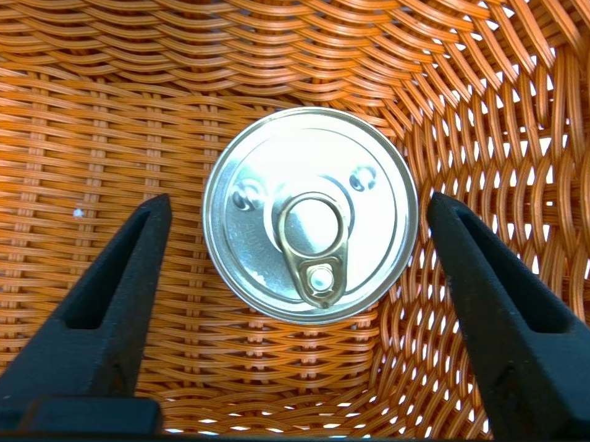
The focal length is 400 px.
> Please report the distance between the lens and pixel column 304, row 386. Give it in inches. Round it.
Approximately 6 inches.
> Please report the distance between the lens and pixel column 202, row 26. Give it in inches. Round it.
Approximately 5 inches.
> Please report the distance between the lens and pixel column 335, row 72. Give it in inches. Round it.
Approximately 6 inches.
